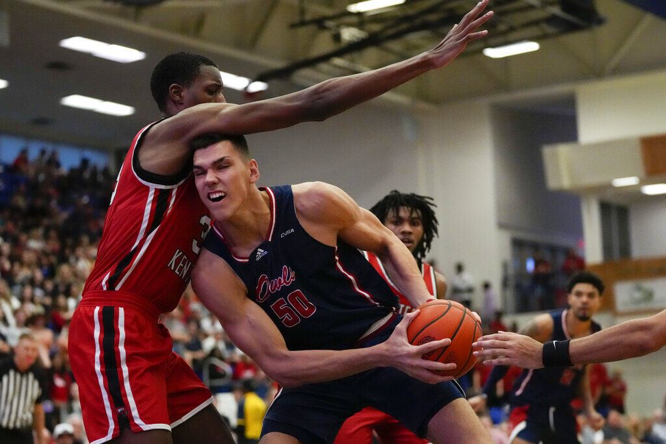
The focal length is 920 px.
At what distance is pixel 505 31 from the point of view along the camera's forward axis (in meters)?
20.3

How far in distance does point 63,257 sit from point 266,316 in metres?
15.0

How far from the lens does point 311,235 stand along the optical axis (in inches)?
181

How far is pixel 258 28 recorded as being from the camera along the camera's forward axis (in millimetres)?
21406

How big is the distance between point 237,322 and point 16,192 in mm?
17912

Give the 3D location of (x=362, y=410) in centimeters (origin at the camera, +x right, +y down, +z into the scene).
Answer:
(18, 116, 566)

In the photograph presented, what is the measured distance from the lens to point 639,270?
71.5ft

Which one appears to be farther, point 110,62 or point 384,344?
point 110,62

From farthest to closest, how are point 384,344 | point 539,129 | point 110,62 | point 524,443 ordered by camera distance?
point 539,129 → point 110,62 → point 524,443 → point 384,344

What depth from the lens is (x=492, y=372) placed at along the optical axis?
7582 millimetres

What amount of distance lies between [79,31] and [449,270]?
1194cm

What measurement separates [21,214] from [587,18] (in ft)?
42.9

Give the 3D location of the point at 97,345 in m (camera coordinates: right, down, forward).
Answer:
(-1.13, 0.59, 4.39)

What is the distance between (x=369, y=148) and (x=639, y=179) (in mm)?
7308

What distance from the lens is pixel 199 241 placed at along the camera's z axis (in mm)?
4688

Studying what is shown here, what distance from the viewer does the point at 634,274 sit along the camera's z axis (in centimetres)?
2183

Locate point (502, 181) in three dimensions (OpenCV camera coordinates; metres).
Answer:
(4.67, -1.11, 25.25)

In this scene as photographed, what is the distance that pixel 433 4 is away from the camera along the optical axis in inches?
838

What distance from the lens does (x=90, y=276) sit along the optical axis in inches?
181

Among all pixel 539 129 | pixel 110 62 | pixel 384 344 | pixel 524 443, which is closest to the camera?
pixel 384 344

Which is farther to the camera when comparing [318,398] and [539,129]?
[539,129]

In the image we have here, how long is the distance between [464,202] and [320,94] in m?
21.5

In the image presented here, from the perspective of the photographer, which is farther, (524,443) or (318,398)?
(524,443)
